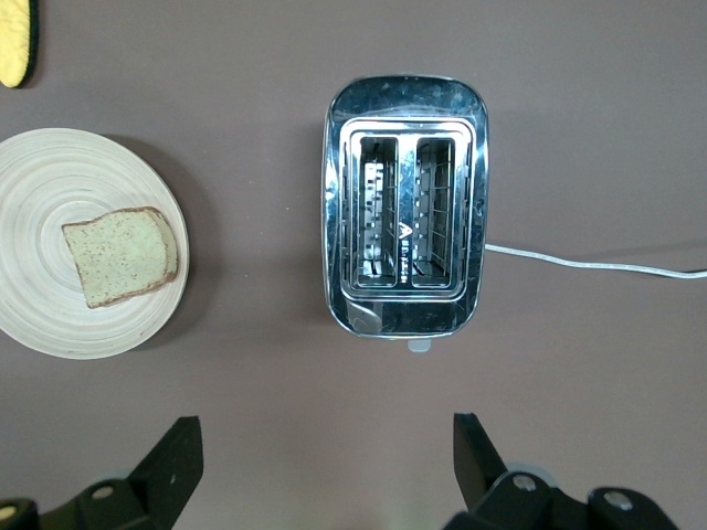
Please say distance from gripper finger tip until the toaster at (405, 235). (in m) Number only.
0.265
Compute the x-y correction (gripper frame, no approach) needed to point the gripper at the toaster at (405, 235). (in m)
right by 0.060 and up by 0.061
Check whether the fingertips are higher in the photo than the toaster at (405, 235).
no
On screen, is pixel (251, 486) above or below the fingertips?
below
